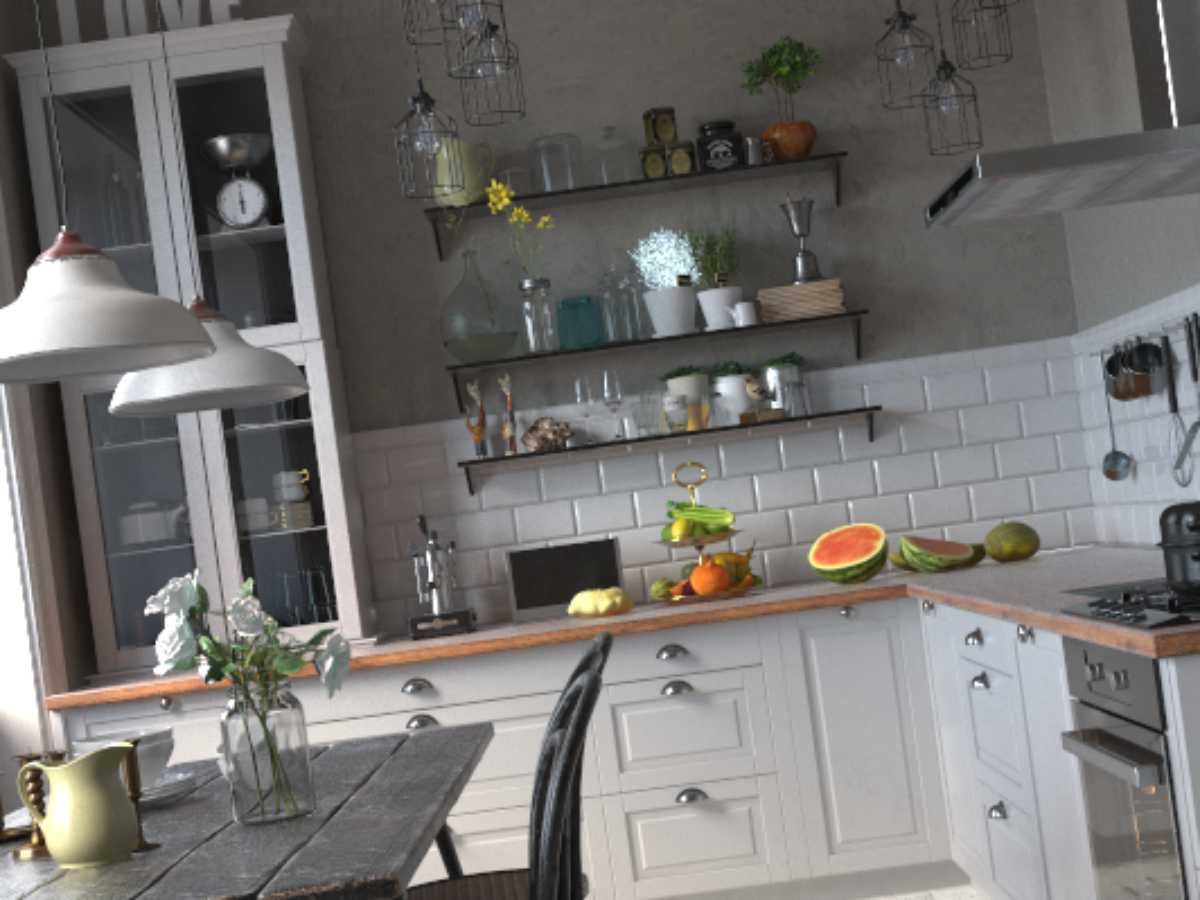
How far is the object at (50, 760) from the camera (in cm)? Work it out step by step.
Endpoints: (66, 750), (36, 836)
Real size ≈ 14.1 cm
Size in pixels = √((66 - 36)² + (836 - 750)²) = 91 px
Focal length ≈ 2000 px
Depth = focal length × real size / size in pixels = 2000 × 14.1 / 91 = 309.9 cm
